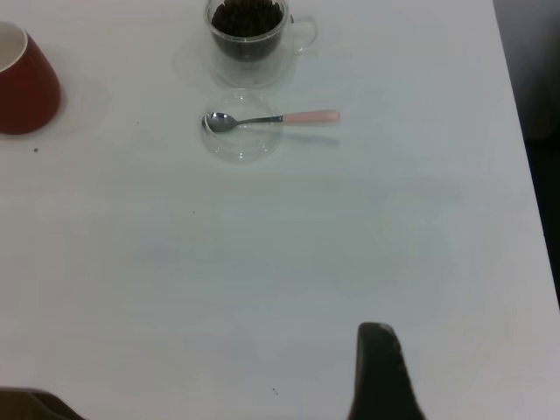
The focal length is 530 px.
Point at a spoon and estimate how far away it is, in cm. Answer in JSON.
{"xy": [220, 122], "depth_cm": 56.2}
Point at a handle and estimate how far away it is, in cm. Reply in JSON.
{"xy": [329, 115], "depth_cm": 55.5}
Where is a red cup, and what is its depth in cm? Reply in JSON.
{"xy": [30, 87], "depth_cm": 52.1}
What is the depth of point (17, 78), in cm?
50.6
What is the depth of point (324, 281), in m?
0.482
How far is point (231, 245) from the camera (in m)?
0.499
